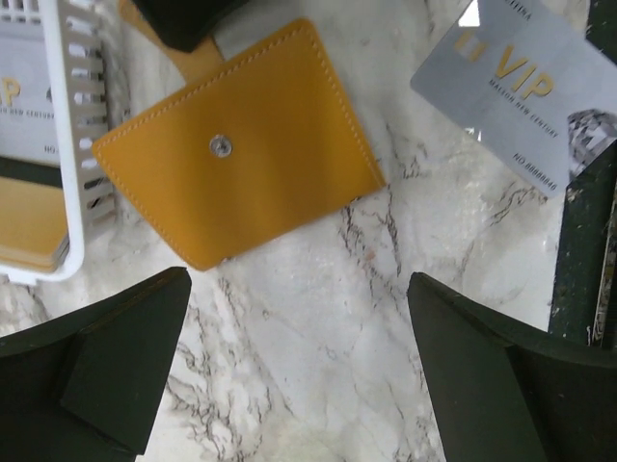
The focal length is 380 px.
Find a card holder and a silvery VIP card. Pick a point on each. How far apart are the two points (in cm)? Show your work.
Card holder: pixel (255, 151), depth ≈ 16.2 cm
Silvery VIP card: pixel (511, 72), depth ≈ 15.9 cm
Offset in the image plane ≈ 11.4 cm
Depth offset = 16.2 − 15.9 = 0.3 cm
Straight-line distance = √(offset in the image plane² + depth offset²) = √(11.4² + 0.3²) = 11.4 cm
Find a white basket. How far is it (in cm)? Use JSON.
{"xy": [69, 21], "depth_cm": 15.1}
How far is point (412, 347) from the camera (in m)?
0.208
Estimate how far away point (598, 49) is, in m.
0.152
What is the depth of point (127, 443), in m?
0.102
